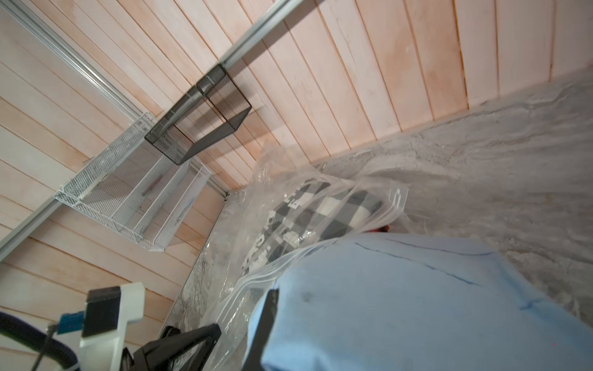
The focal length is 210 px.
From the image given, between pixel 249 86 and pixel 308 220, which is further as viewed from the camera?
pixel 249 86

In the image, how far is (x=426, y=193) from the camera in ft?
1.291

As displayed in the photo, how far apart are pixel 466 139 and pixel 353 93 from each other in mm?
256

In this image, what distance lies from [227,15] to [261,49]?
0.097 metres

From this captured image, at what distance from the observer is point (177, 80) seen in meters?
0.641

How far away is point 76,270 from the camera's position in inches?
23.67

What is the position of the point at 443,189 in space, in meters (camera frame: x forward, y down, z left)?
(0.378, 0.010, -0.289)

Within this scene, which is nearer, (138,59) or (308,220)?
(308,220)

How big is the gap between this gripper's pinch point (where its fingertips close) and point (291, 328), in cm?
1.7

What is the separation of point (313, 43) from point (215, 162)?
1.918 feet

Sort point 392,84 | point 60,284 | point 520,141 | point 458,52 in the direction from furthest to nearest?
point 60,284 > point 392,84 > point 458,52 > point 520,141

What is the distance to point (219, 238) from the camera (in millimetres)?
795

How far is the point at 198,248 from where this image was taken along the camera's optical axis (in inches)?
34.18

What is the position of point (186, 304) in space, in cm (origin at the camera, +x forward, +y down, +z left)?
(66.9, 36.6, 31.8)

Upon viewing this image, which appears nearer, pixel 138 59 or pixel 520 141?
pixel 520 141

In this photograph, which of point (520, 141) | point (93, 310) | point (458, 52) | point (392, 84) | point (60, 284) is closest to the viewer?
point (93, 310)

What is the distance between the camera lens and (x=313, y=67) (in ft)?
1.683

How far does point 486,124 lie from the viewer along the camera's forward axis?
1.325 ft

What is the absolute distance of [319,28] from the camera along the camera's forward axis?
0.452m

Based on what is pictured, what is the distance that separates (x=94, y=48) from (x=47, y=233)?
1.722 ft

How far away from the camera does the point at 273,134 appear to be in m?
0.700

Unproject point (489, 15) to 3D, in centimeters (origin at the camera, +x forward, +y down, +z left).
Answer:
(35.3, -26.7, -34.9)

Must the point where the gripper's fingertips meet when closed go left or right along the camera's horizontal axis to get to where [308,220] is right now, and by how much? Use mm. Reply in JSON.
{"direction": "right", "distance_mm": 45}

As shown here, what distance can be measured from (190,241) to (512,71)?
1.025 meters

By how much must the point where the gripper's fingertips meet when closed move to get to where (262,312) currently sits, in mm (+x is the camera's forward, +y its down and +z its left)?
(-18, -6, 9)

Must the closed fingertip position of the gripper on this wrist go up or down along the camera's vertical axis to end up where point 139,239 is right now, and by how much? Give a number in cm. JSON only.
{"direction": "down", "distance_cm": 12.3}

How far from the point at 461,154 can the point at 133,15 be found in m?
0.824
